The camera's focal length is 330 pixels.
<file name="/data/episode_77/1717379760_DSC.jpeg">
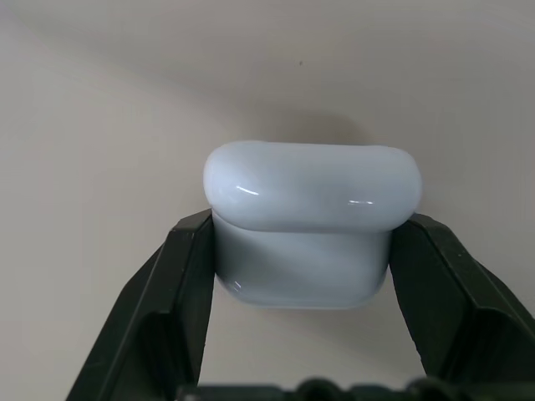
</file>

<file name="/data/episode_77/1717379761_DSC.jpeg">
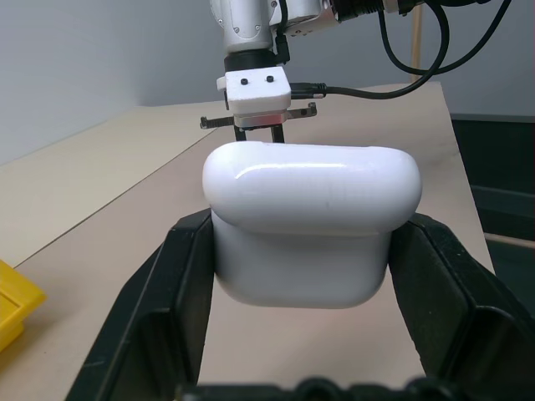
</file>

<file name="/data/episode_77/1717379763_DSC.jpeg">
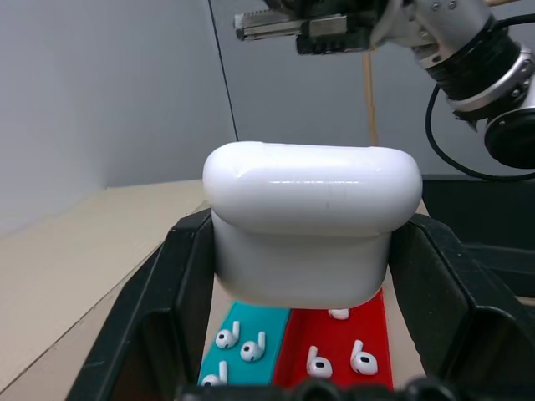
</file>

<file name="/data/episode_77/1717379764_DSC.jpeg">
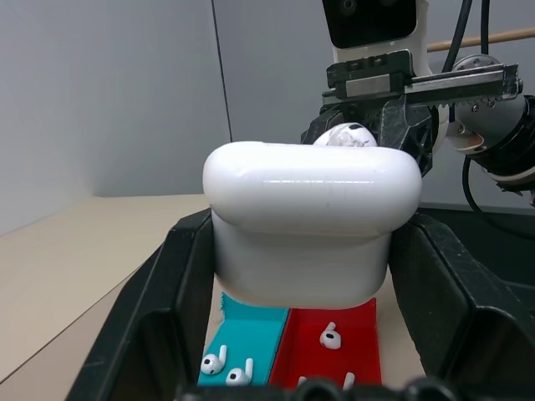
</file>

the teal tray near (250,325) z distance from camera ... 30 cm.
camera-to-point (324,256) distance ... 9 cm.
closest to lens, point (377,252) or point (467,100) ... Point (377,252).
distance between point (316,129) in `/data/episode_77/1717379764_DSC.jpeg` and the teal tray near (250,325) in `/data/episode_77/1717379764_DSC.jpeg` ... 21 cm.
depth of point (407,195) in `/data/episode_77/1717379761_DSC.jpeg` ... 7 cm.
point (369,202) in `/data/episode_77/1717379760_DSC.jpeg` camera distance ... 7 cm.
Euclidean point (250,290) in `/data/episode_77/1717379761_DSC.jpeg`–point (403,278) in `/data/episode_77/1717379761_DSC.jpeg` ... 4 cm.
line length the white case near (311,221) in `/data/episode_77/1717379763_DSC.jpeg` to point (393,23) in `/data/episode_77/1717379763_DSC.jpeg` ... 20 cm.
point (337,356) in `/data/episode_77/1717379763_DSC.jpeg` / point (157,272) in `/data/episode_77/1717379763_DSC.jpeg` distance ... 21 cm.
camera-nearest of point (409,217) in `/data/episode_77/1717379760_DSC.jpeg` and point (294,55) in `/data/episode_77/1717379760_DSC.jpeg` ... Point (409,217) in `/data/episode_77/1717379760_DSC.jpeg`.
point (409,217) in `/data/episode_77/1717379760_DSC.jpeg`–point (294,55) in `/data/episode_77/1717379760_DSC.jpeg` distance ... 6 cm.
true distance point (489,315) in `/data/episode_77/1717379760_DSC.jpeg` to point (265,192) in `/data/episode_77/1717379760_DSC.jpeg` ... 5 cm.
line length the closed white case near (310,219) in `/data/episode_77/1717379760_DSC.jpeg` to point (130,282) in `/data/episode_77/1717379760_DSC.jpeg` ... 4 cm.
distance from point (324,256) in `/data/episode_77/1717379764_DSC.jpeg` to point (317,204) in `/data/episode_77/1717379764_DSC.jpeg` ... 2 cm.
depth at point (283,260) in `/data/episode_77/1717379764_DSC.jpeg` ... 9 cm.
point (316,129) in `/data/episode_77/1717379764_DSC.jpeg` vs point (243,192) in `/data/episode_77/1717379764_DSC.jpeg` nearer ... Point (243,192) in `/data/episode_77/1717379764_DSC.jpeg`.
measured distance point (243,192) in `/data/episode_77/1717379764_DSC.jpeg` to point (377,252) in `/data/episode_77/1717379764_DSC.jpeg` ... 4 cm.
